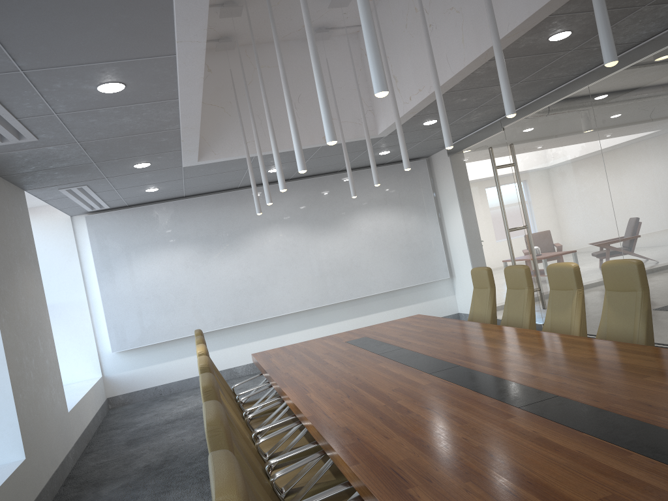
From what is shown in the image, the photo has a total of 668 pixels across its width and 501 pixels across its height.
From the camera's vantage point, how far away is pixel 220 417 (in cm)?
225

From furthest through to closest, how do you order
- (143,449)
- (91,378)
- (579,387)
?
(91,378), (143,449), (579,387)

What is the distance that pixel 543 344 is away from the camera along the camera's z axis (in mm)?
4564

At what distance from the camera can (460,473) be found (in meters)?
2.48

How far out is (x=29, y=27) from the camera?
10.6 feet

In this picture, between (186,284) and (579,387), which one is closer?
(579,387)

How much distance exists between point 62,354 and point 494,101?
27.0 ft

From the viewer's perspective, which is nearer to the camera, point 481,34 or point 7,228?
point 481,34

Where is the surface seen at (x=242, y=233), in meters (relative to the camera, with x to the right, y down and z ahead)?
(-1.71, -0.32, 10.84)

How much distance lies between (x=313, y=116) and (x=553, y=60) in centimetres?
329

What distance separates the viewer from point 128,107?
4.97 meters

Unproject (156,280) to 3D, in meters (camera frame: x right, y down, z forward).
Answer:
(-3.20, 0.53, 10.41)

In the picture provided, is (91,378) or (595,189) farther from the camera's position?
(91,378)

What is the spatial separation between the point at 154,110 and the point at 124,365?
21.5 ft

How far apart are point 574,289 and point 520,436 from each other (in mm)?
3026

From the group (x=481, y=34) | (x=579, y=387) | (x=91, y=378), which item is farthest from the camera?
(x=91, y=378)

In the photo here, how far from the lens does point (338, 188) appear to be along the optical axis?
11332 millimetres

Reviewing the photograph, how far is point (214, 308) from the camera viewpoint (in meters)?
10.6

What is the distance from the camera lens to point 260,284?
35.6 ft

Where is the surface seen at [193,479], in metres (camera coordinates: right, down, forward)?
(-1.40, 2.28, 5.75)

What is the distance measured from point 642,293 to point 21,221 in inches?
264

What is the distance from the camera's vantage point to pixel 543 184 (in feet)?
27.7

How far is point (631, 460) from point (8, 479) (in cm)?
488
